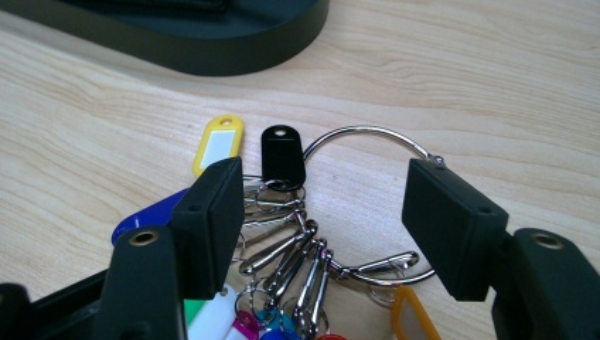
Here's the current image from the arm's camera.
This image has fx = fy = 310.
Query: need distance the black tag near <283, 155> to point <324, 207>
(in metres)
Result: Around 0.034 m.
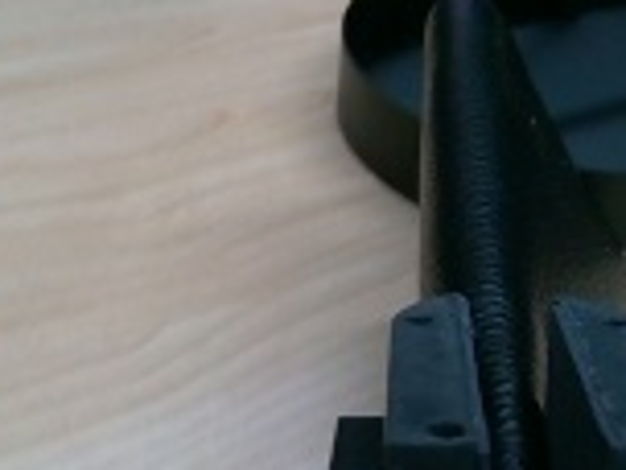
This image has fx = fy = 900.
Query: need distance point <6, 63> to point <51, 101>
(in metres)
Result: Around 0.032 m.
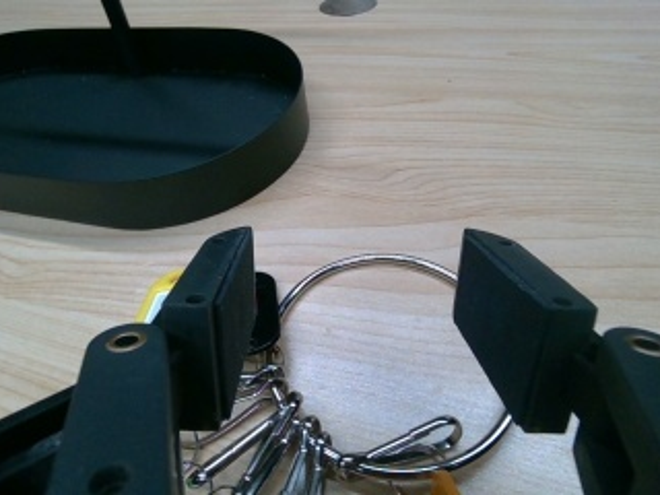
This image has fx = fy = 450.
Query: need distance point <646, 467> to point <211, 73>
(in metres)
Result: Around 0.319 m.
